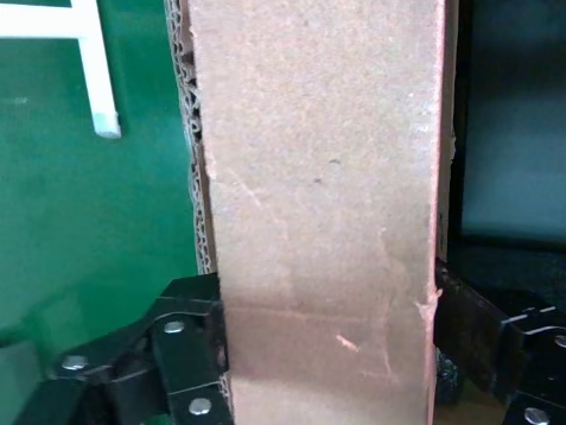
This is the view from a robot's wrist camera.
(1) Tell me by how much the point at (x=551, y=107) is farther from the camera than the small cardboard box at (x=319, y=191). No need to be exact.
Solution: roughly 9 in
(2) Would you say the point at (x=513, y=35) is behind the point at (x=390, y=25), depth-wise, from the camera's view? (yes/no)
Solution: yes
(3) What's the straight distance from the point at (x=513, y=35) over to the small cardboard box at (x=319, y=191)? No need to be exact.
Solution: roughly 12 in
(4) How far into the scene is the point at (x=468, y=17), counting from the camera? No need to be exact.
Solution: roughly 14 in
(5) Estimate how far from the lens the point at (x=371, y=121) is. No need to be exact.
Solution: roughly 5 in
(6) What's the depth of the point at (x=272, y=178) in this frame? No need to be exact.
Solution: roughly 5 in
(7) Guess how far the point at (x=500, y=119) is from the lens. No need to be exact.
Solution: roughly 15 in
